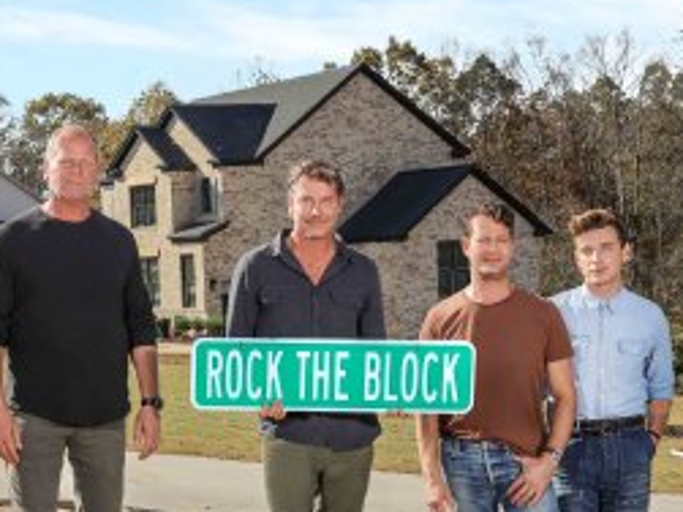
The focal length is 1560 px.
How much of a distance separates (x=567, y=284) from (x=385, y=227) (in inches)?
199

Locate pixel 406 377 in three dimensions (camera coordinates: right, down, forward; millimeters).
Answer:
(238, 444, 5705)

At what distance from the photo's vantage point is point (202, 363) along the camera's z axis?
5.60 meters

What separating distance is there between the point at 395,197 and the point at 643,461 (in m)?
37.1

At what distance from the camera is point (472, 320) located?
19.5 feet

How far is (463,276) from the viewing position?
1674 inches

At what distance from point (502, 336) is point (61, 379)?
68.6 inches

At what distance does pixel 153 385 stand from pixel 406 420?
13.2 metres

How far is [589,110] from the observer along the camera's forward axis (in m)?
47.5

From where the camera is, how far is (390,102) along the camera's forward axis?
4447cm

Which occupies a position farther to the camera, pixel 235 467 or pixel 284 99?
pixel 284 99

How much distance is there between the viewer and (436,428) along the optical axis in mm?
6029

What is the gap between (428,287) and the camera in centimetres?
4221

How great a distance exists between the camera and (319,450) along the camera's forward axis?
5961 millimetres

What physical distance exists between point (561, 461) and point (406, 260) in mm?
35383

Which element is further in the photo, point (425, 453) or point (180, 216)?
point (180, 216)

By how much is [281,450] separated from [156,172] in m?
39.7

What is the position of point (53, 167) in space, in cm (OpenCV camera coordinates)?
(-113, -35, 609)

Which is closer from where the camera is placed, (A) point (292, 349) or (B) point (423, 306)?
(A) point (292, 349)

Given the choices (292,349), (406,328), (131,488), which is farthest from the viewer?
(406,328)

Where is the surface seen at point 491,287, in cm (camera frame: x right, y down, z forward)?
(57, 12, 596)

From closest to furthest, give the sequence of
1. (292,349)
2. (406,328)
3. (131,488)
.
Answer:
1. (292,349)
2. (131,488)
3. (406,328)

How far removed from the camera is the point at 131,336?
20.7ft
